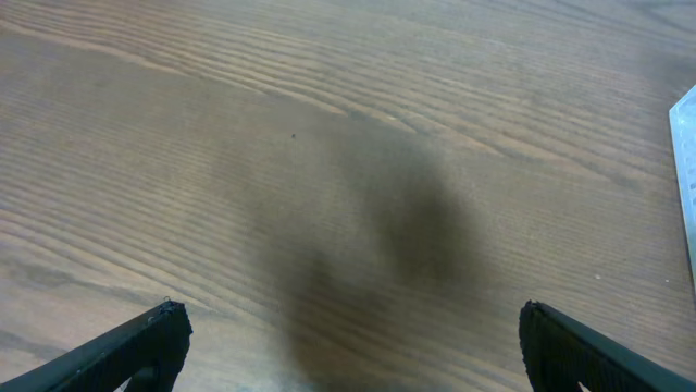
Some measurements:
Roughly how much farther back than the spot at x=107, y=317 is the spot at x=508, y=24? 14.3 cm
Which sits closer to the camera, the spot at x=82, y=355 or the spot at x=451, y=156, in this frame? The spot at x=82, y=355
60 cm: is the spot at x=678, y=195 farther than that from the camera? No
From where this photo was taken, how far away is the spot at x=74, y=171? 27.5 cm
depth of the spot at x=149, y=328 7.9 cm
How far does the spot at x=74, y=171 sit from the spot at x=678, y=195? 47.6 cm
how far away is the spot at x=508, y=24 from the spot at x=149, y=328 41.5 cm
